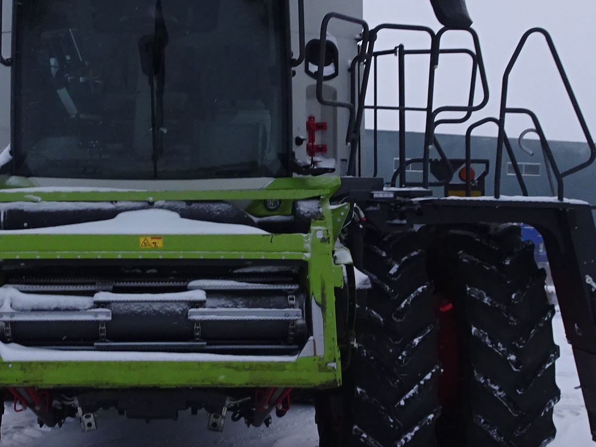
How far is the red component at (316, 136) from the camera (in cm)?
690.0
